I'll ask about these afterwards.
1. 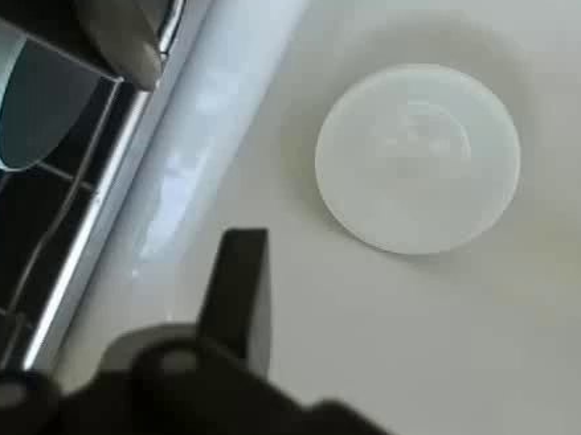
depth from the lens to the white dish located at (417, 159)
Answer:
64.9 centimeters.
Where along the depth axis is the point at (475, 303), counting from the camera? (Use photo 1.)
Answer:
71.8 centimeters.
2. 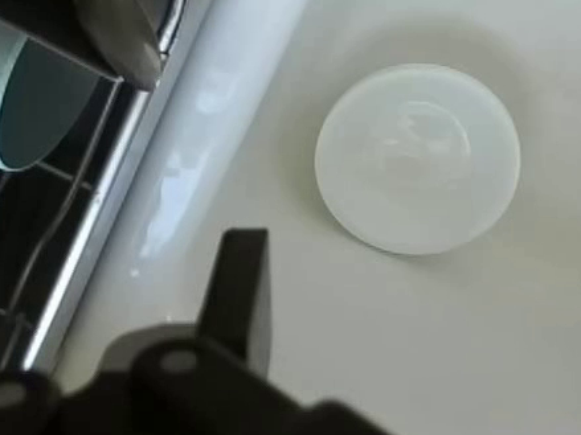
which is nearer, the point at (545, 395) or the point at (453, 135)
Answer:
The point at (453, 135).
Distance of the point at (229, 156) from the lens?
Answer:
49.8 centimeters.
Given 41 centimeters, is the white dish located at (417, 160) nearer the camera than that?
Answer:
No.
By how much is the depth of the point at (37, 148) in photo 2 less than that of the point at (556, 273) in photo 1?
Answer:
29.9 centimeters.
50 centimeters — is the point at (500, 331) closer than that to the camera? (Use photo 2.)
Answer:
No.
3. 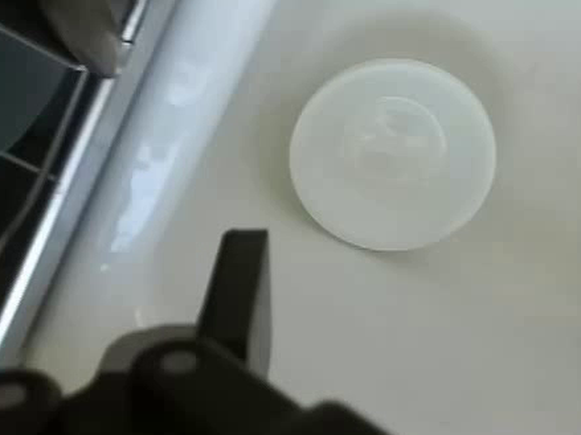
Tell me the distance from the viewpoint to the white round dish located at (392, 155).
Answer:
64.6 centimeters.
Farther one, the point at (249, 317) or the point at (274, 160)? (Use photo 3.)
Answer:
The point at (274, 160).
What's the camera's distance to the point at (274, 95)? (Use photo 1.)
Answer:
65.7 centimeters.
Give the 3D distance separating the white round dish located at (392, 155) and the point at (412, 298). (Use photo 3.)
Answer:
12.8 centimeters.
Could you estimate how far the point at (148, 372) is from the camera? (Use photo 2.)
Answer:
11.5 centimeters.
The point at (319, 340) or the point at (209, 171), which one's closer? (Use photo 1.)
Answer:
The point at (209, 171).
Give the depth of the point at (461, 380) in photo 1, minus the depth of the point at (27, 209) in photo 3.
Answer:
26.6 centimeters.
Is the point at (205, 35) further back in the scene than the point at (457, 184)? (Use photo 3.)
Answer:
No.
